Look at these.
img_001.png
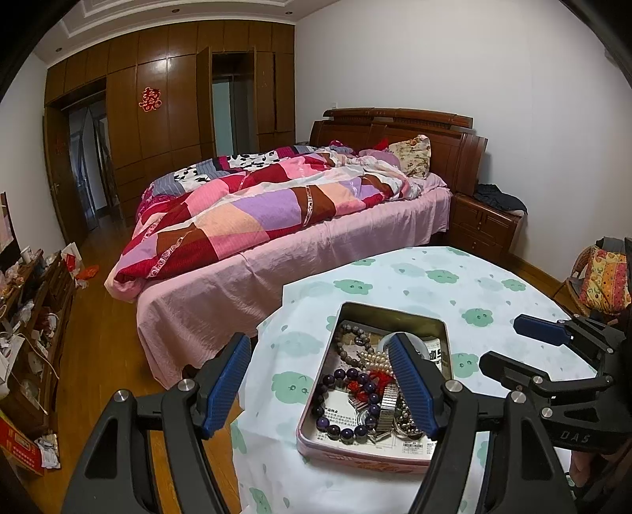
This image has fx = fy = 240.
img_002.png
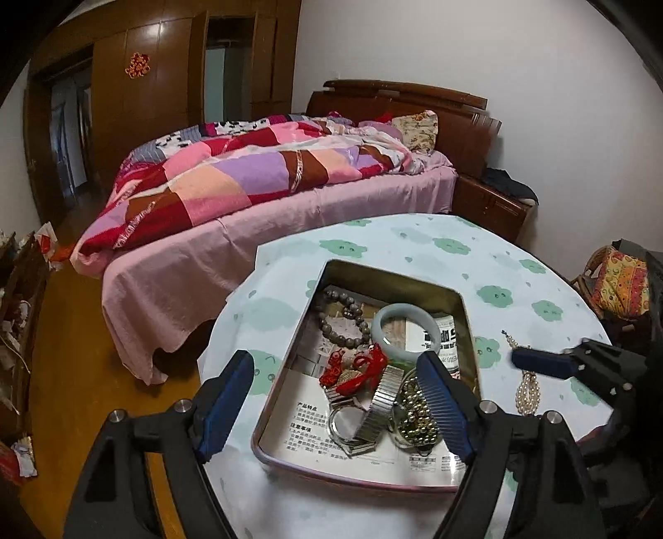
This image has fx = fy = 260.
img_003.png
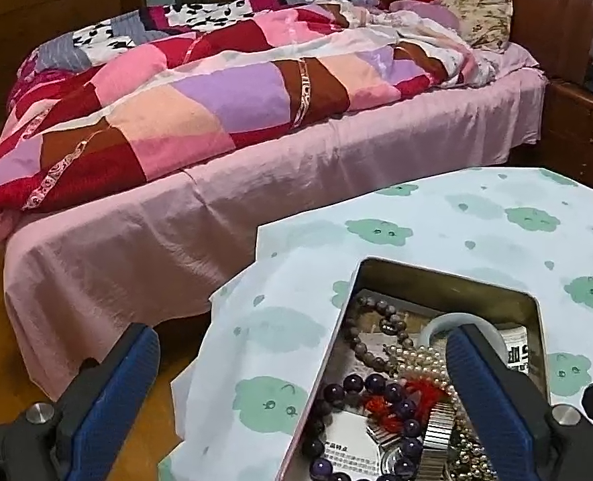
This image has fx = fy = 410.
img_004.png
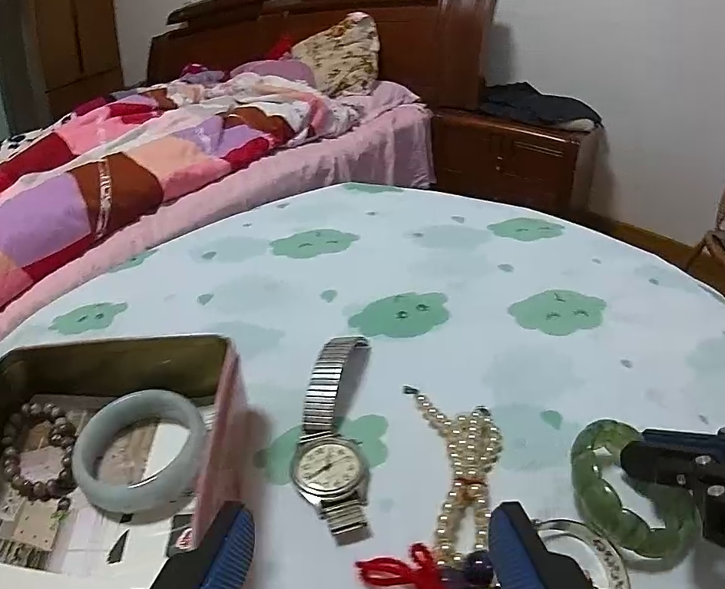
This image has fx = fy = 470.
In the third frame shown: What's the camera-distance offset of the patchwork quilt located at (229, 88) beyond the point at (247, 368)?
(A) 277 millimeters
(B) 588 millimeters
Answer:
(B)
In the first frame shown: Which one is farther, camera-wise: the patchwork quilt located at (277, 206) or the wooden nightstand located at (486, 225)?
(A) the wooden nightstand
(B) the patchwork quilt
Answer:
(A)
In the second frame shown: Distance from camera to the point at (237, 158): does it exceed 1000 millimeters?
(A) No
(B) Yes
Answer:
(A)
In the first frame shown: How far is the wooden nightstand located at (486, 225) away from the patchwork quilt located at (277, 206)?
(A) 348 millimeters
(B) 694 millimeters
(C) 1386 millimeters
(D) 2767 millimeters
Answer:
(C)
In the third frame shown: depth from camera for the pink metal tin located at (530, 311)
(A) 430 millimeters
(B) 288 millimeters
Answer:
(B)
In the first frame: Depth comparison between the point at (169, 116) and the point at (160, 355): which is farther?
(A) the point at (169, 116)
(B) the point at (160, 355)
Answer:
(A)
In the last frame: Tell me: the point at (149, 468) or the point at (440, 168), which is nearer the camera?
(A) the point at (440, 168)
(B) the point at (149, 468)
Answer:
(B)
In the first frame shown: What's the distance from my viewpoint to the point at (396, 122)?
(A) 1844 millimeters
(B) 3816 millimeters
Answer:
(A)
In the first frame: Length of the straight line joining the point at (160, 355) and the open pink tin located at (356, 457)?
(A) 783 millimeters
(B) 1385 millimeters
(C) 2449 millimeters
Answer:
(A)
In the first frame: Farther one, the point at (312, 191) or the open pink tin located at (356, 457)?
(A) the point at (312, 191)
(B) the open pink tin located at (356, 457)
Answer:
(A)
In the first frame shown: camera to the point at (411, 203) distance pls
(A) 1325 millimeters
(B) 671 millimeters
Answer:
(A)
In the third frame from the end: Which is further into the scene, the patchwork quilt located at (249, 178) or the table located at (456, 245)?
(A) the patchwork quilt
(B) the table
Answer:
(A)
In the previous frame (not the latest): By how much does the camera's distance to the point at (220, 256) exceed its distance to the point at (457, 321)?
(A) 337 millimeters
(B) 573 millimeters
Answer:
(B)
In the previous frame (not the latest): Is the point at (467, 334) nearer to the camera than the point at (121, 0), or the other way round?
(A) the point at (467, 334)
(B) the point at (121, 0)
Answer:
(A)
